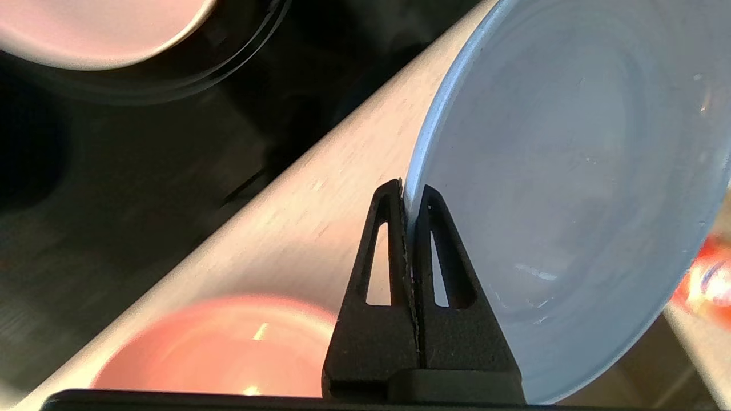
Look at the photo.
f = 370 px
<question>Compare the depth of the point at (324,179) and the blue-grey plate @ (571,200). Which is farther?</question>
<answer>That's the point at (324,179).</answer>
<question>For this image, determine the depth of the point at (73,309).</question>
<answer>I'd say 23.2 centimeters.</answer>
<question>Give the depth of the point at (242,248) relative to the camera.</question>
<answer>The point at (242,248) sits about 24.4 centimeters away.</answer>
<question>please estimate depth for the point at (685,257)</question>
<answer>About 20.3 centimeters from the camera.</answer>
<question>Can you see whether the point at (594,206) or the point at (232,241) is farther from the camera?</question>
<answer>That would be the point at (232,241).</answer>
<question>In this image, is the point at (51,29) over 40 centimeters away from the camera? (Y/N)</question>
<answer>N</answer>
